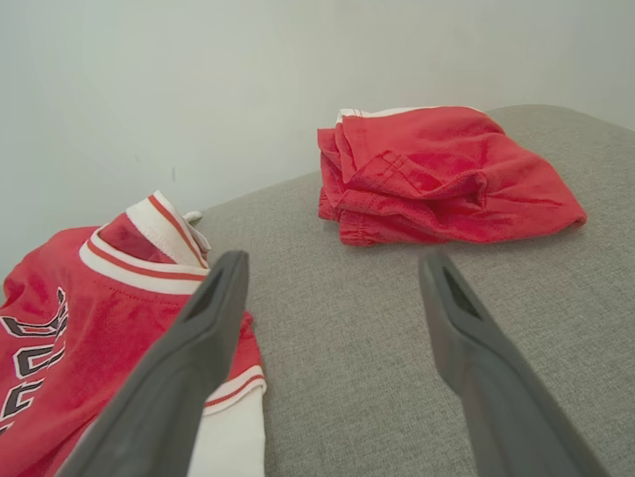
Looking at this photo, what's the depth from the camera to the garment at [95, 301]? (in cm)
21

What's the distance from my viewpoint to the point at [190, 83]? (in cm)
51

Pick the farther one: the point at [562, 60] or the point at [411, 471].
point at [562, 60]

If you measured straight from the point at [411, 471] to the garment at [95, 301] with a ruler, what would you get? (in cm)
16

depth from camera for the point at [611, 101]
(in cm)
59

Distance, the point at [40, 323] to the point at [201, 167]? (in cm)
30

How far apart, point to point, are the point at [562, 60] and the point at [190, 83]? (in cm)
49

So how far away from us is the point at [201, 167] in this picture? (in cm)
56

